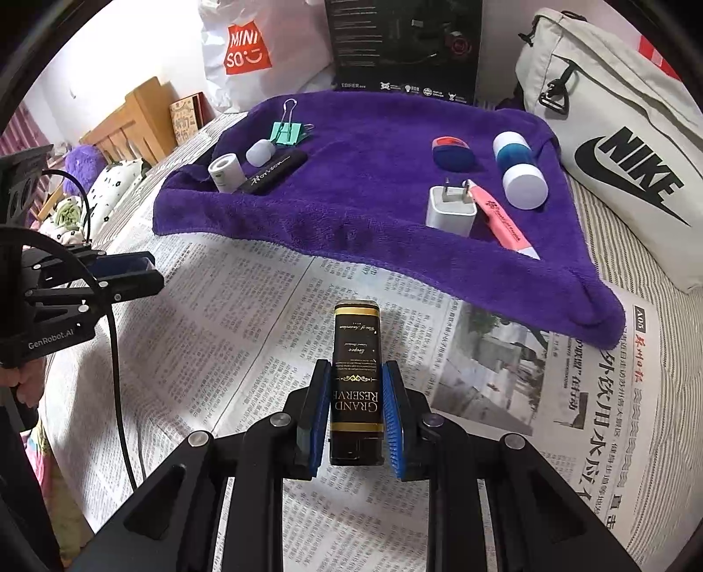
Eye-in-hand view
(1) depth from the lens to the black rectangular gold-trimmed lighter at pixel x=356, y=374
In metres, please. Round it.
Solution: 0.12m.
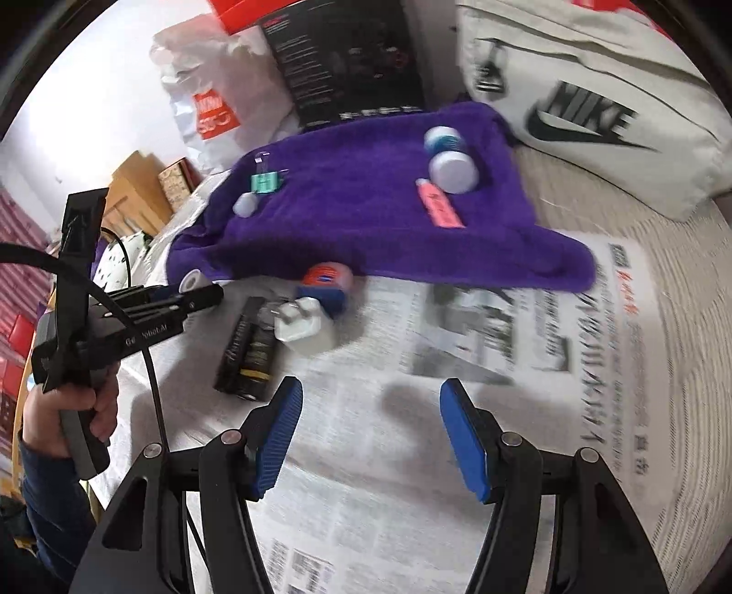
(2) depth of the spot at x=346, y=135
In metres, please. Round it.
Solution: 0.29m.
